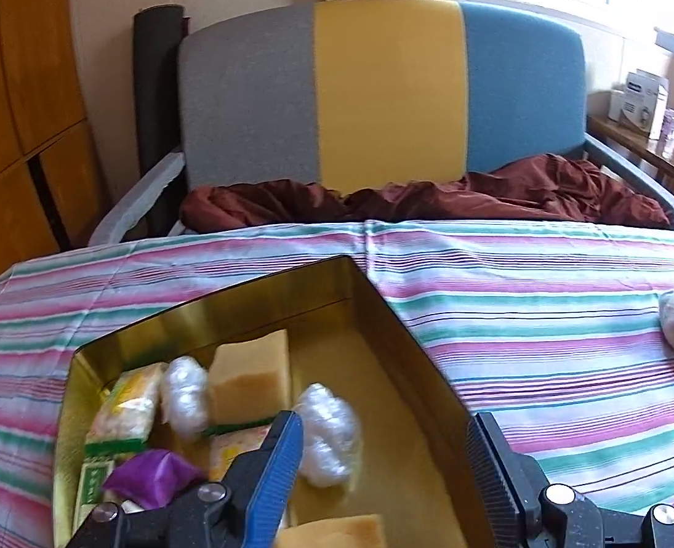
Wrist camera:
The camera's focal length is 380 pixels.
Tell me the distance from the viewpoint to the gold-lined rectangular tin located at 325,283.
approx. 340 millimetres
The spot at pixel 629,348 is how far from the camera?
approx. 282 millimetres
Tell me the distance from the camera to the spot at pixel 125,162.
approx. 1234 millimetres
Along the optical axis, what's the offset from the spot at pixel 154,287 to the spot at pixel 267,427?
approx. -187 millimetres
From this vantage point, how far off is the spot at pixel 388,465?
approx. 227 millimetres
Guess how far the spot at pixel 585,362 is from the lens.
approx. 275 millimetres
